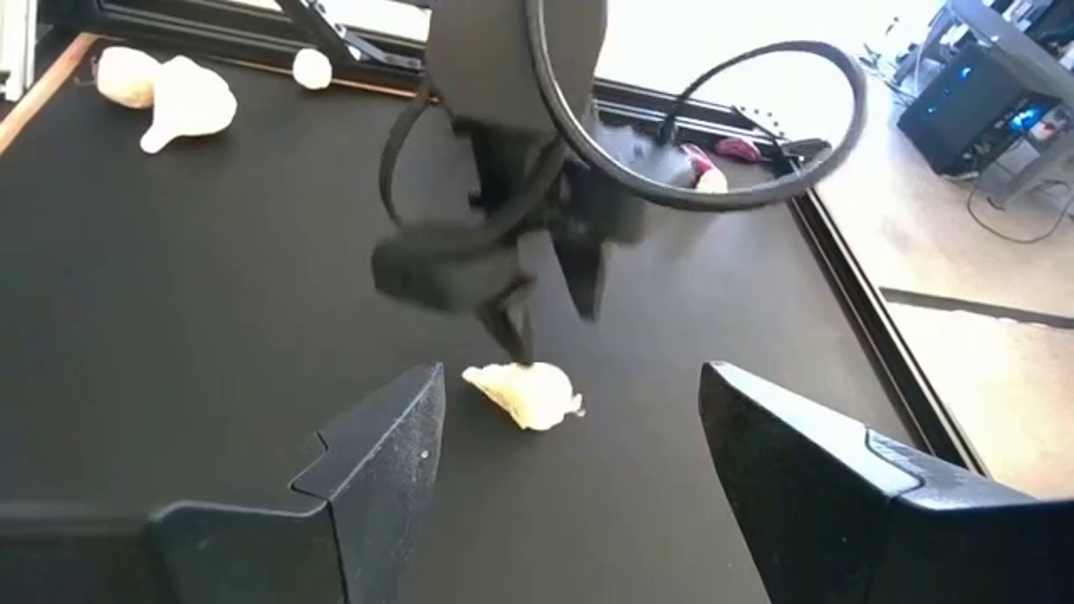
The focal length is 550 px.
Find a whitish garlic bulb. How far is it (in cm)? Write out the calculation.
Position in the image: (128, 67)
Edges: (121, 104), (131, 50)
Apparent span = √((131 − 121)² + (104 − 50)²) = 55 px
Actual span ≈ 4.2 cm
Distance from the camera = focal length × actual span / apparent span = 550 × 4.2 / 55 = 42.0 cm
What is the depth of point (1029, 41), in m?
2.512
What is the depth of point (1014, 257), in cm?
239.8
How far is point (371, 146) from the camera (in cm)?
48.2
